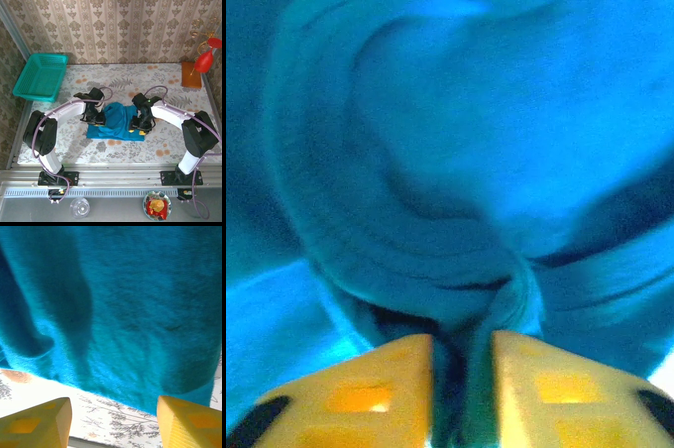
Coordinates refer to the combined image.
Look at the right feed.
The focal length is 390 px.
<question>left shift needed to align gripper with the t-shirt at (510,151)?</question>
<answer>No.</answer>
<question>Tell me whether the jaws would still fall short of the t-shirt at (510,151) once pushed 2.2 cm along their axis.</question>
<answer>Yes.</answer>
